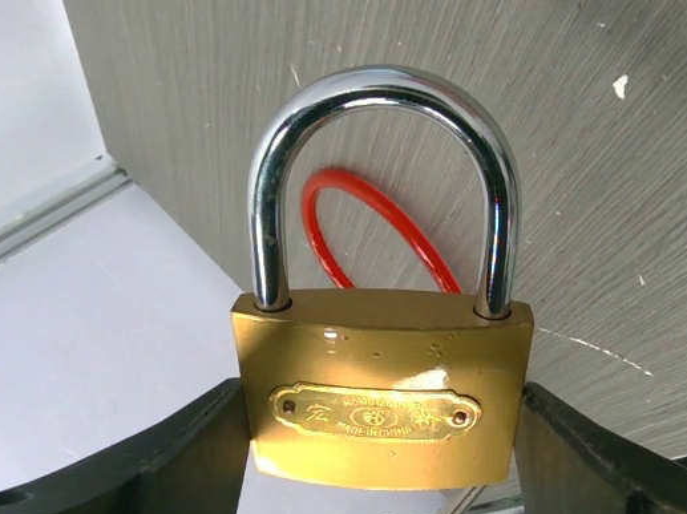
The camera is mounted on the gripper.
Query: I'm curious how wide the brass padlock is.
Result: 5.5 centimetres or so.
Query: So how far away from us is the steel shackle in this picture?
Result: The depth is 10.3 centimetres.
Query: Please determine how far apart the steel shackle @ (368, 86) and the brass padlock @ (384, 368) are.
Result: Close to 5.8 centimetres.
